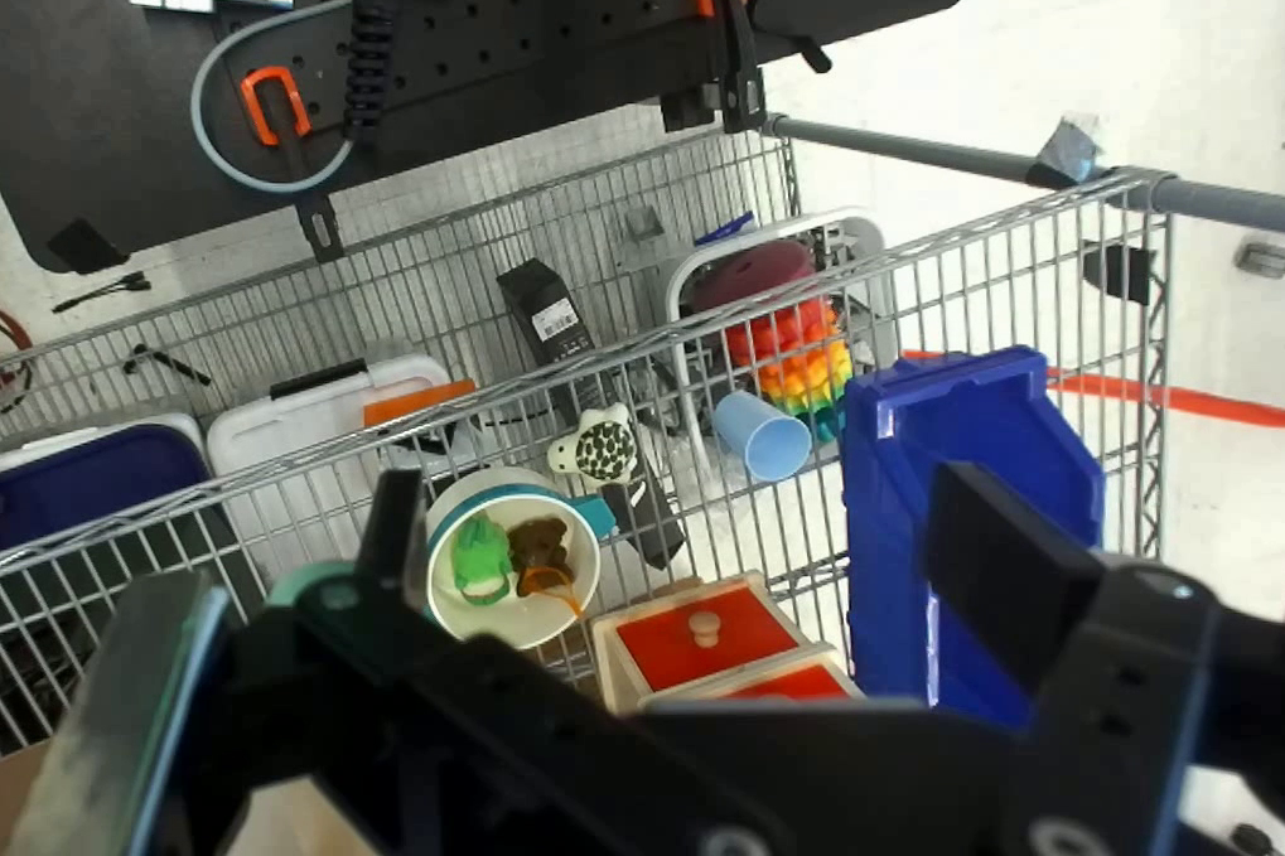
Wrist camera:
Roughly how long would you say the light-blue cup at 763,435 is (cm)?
7.9 centimeters
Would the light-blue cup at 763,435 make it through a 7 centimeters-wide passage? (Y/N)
Y
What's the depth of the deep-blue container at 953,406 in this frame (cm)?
71.7 centimeters
